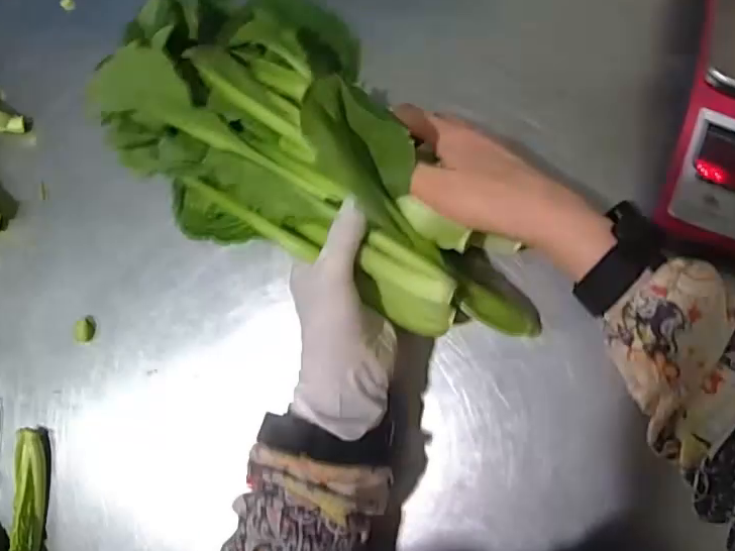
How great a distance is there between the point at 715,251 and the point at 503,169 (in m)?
0.196

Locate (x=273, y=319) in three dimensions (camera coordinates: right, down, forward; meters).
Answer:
(-0.072, 0.035, 0.475)

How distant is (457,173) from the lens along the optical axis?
0.336 meters

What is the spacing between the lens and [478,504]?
411mm

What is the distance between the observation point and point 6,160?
21.66 inches

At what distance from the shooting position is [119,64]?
39.8cm

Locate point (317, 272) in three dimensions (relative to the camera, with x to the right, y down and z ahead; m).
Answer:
(-0.030, -0.002, 0.366)

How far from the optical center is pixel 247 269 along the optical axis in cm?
48.3

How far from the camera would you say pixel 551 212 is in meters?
0.322

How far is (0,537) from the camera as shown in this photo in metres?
0.477

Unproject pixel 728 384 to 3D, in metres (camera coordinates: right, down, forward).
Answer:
(0.176, 0.059, 0.264)

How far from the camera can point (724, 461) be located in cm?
26.2

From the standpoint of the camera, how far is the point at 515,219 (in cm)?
33.0

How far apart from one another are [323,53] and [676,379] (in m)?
0.354
